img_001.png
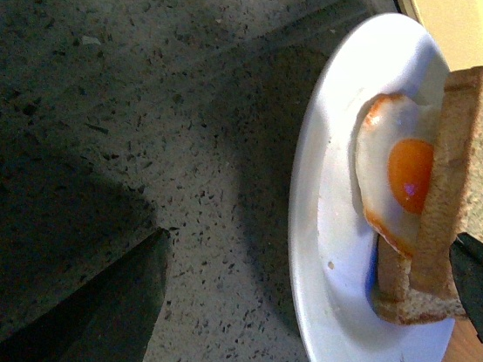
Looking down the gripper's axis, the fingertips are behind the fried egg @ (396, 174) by 8.1 cm.
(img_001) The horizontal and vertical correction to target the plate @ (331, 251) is 1.8 cm right and 5.3 cm down.
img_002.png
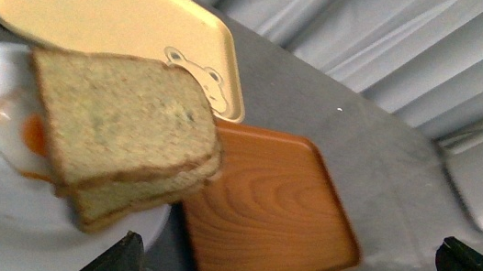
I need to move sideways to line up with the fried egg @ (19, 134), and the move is 18.2 cm left.
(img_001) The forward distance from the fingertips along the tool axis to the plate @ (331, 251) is 5.2 cm.
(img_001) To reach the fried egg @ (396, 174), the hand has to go right.
